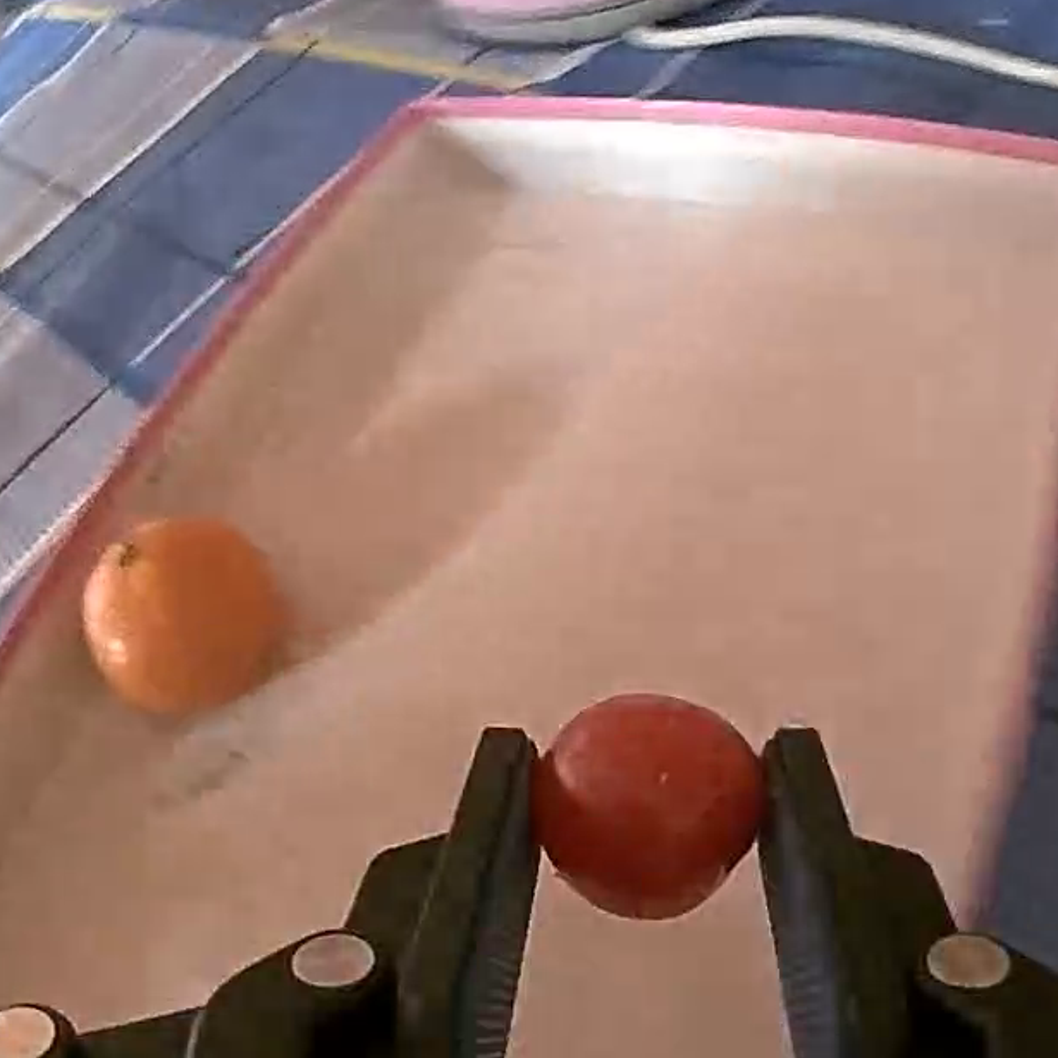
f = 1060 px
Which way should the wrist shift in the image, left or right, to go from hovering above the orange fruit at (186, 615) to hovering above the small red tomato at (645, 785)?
right
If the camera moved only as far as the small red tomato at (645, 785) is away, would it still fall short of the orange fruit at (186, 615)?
yes
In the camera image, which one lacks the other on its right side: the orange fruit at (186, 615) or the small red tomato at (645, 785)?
the small red tomato
